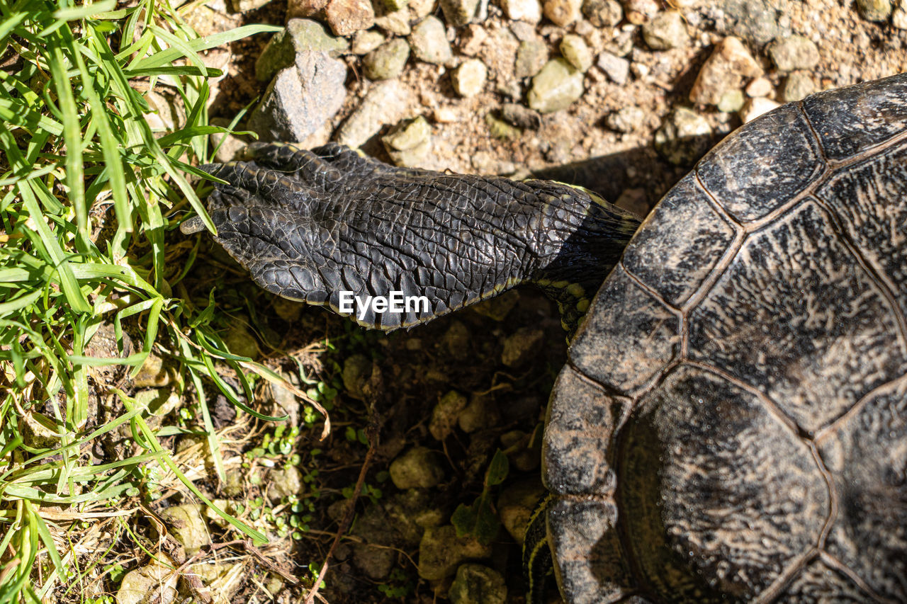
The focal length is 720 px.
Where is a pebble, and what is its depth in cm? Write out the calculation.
Location: (301, 98)
Edge pixels: (259, 136), (342, 61)
Size in the image = sqrt((342 - 259)^2 + (136 - 61)^2) = 112 px
True size: about 2.5 cm
Depth = focal length * true size / size in the image = 720 * 2.5 / 112 = 16.1 cm
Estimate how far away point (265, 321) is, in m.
0.162
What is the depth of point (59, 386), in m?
0.144
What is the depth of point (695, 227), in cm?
12.1
